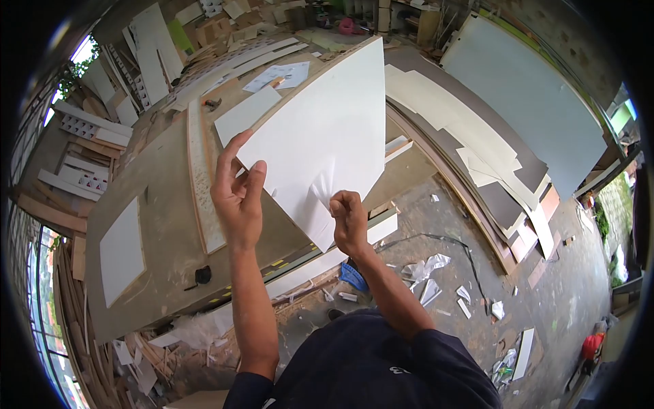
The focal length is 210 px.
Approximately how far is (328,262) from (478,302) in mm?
1155

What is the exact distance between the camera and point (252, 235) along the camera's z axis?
0.263 m

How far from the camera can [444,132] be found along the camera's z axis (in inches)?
61.91

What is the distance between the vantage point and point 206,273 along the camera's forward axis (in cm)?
65.5

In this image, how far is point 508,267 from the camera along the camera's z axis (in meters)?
1.162

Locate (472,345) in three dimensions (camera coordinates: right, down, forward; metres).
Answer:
(1.023, 0.918, 1.018)

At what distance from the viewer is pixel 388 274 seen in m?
0.390

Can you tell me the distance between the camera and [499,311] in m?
1.077

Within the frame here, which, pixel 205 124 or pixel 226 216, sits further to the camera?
pixel 205 124

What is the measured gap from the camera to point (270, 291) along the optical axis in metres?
1.316

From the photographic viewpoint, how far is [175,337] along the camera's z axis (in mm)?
1119

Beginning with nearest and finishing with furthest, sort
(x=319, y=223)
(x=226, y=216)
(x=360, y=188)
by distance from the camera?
(x=226, y=216), (x=319, y=223), (x=360, y=188)

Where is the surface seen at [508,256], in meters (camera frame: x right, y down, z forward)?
(1.417, 0.319, 1.181)

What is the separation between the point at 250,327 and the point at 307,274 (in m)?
1.060

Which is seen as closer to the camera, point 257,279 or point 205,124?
point 257,279

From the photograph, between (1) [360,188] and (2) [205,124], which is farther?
(2) [205,124]

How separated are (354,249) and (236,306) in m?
0.233

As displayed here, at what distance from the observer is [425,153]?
1.558 meters

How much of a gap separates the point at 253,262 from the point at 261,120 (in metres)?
0.199

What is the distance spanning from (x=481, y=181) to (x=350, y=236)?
63.59 inches

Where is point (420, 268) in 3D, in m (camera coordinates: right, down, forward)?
(0.613, 0.349, 1.280)

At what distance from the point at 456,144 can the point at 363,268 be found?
1691 mm

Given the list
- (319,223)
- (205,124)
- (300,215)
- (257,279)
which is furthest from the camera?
(205,124)
